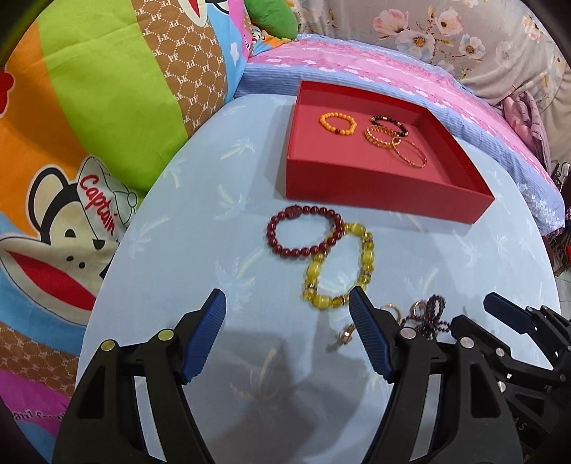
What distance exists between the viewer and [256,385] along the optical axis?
119 mm

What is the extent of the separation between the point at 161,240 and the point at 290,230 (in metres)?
0.117

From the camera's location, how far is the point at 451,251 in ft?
0.589

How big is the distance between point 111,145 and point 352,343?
288 millimetres

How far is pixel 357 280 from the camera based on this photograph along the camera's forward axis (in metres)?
0.164

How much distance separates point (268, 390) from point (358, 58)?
84.0 cm

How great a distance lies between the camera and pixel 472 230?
0.197 meters

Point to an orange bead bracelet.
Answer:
(337, 123)

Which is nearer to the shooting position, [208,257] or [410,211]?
[208,257]

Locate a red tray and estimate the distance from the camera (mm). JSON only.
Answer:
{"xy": [374, 185], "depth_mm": 177}

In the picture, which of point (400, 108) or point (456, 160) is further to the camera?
point (400, 108)

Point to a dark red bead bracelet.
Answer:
[305,233]

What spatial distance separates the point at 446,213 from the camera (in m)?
0.192

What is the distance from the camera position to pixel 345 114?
1.060ft

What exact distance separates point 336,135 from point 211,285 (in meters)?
0.248

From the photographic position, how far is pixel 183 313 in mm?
143

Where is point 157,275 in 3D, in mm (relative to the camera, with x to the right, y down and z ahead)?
(-106, 36, 157)

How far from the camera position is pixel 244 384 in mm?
119

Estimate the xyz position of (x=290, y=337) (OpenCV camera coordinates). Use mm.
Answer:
(3, 73, 140)

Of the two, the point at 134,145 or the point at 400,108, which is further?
the point at 400,108

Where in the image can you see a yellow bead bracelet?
[338, 266]
